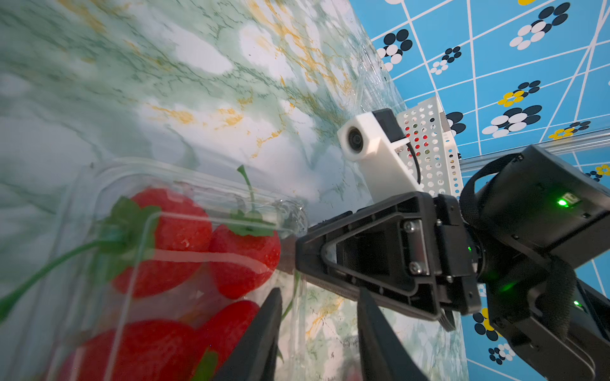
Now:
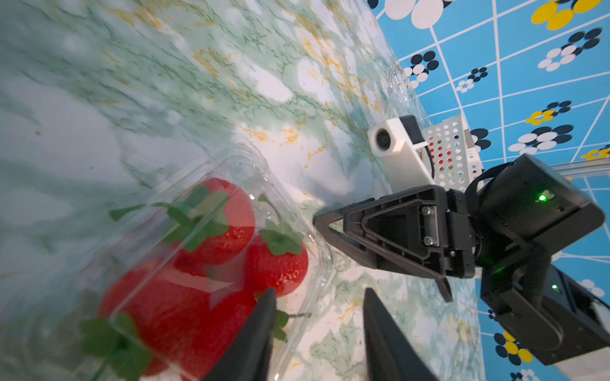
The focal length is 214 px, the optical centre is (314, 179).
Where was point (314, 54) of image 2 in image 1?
[263, 19]
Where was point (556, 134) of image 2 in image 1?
[526, 115]
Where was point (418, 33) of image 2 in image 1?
[390, 9]
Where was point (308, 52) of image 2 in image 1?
[255, 16]
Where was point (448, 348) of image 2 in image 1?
[430, 337]
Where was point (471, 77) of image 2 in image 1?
[445, 58]
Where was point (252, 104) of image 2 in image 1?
[167, 74]
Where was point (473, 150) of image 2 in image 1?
[449, 134]
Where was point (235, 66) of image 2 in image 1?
[137, 21]
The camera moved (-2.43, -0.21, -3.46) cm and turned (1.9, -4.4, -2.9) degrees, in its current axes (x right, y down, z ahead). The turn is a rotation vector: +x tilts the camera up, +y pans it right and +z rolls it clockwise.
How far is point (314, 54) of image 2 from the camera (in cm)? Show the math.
Same point in image 1: (263, 19)
Lens distortion: small, but non-square pixels can throw off triangulation
Depth by eye ~ 23.5 cm
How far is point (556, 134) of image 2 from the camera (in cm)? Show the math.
Same point in image 1: (526, 115)
Lens distortion: small
With the camera's turn undone = (526, 115) rotated by (-1.9, 4.4, 2.9) degrees = (562, 130)
Disparity in x = 562 - 556 = 6 px, too small to triangulate
Depth by eye ~ 59.9 cm
